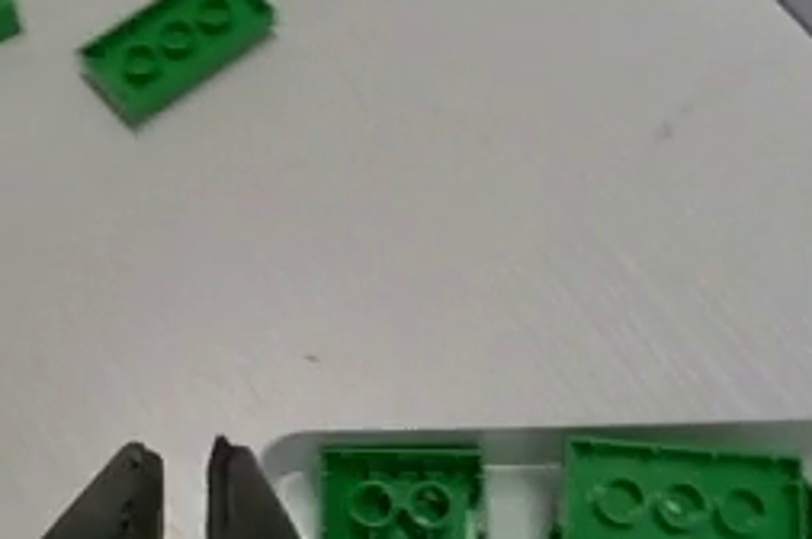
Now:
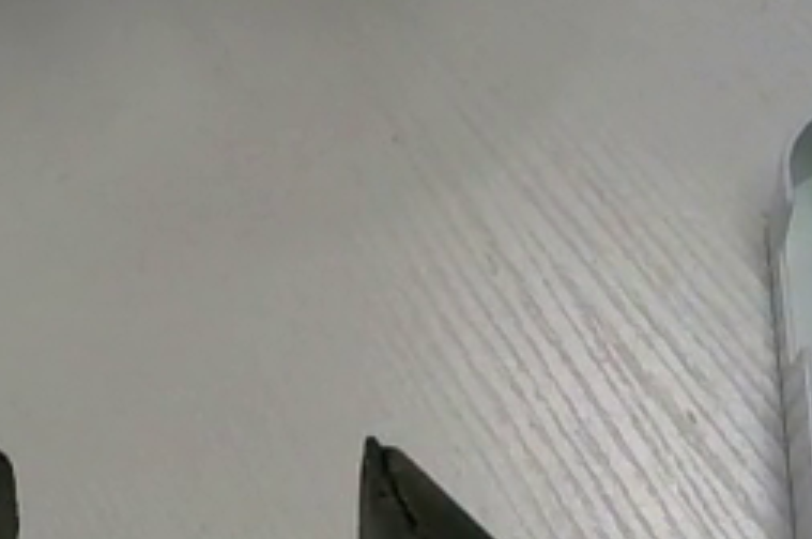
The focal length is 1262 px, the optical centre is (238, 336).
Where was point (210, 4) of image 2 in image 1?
out of view
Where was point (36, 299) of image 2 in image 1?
out of view
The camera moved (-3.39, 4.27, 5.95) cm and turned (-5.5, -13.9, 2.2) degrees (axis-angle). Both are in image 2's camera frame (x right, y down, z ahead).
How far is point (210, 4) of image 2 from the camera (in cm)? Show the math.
In image 1: out of view, so can't triangulate
Estimated depth ≈ 37.7 cm
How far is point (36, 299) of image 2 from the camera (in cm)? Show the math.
In image 1: out of view, so can't triangulate
Estimated depth ≈ 36.3 cm
